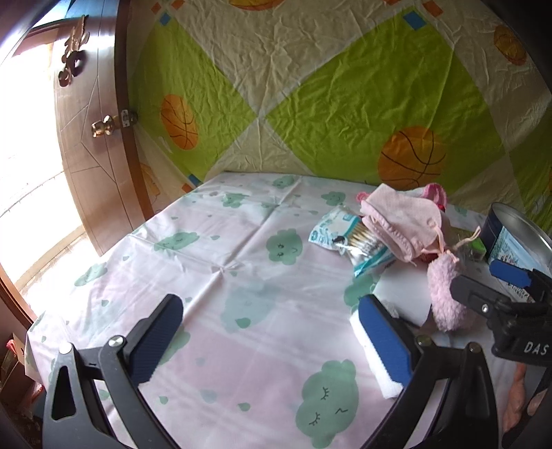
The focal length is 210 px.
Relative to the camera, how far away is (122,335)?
0.507 ft

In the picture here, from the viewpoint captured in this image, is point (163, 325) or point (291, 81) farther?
point (291, 81)

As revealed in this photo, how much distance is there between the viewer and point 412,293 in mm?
151

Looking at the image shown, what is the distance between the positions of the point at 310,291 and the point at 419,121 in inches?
14.02

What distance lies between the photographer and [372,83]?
0.27m

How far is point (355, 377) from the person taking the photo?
0.13m

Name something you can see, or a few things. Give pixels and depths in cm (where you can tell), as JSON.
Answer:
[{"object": "white sponge block", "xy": [376, 363]}, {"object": "cotton swab packet", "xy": [348, 238], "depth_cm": 20.4}]

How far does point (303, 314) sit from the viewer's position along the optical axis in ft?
0.59

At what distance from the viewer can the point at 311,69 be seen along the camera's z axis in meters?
0.29

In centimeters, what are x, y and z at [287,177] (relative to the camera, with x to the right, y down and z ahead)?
(4.1, -13.3, 46.3)

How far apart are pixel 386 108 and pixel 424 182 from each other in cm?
17.6

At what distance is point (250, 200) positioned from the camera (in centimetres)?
37.3

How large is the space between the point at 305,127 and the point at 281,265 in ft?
0.93

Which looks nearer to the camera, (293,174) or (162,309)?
(162,309)

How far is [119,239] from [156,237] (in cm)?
68.6

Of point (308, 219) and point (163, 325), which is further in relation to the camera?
point (308, 219)

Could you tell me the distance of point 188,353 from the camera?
0.488ft

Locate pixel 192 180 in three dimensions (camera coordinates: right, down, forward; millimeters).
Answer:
(-239, -171, 604)
